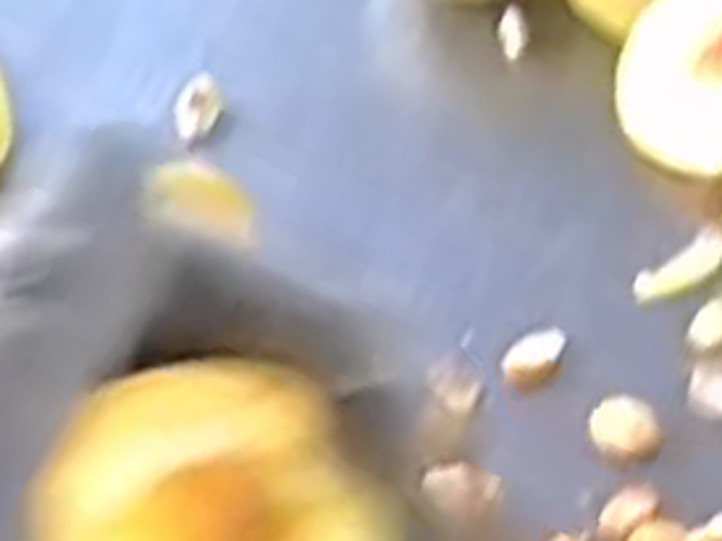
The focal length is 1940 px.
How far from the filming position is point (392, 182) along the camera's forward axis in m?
0.531

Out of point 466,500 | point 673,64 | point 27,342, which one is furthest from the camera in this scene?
point 673,64

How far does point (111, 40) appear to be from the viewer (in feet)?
1.879

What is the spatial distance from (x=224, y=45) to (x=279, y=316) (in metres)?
0.270

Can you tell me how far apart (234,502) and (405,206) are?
22.8 centimetres

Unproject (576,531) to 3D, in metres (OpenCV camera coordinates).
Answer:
(0.051, 0.062, 0.454)

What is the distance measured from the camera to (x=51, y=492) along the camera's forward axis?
0.291 meters

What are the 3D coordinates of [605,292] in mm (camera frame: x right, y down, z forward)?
(63, 6, 502)

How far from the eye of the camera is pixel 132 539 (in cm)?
29.9

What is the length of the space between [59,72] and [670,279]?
0.622ft

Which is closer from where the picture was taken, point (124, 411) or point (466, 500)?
point (124, 411)

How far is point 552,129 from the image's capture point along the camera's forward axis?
53.6 centimetres

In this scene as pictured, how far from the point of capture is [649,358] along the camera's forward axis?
0.489 m

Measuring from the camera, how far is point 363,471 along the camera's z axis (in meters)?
0.314

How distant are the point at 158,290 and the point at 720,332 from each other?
222mm

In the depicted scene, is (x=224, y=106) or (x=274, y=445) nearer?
(x=274, y=445)

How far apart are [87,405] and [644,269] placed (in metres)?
0.241

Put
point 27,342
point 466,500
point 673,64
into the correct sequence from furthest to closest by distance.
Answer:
point 673,64 → point 466,500 → point 27,342

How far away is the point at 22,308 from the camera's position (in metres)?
0.284

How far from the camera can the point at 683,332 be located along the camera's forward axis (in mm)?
489

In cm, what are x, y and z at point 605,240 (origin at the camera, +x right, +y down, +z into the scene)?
(6.5, -0.8, 51.2)

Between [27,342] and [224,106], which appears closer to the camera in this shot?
[27,342]

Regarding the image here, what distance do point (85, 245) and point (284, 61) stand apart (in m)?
0.275
